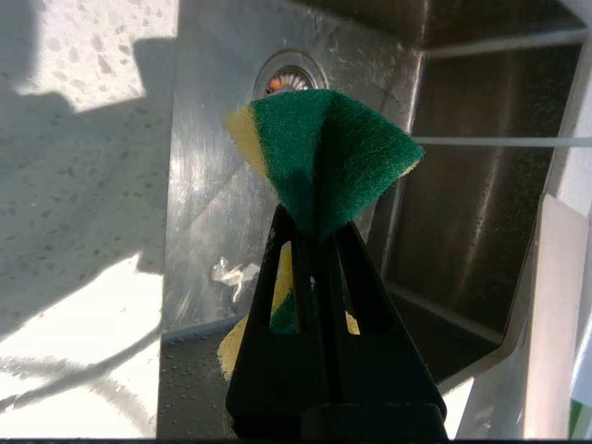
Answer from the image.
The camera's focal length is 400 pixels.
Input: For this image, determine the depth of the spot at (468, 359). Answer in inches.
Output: 19.6in
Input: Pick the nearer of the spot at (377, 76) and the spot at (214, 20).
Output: the spot at (214, 20)
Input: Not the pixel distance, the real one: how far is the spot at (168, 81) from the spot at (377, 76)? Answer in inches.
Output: 17.9in
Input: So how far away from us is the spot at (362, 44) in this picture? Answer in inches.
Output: 20.5in
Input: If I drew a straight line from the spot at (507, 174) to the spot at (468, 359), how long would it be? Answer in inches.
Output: 9.4in
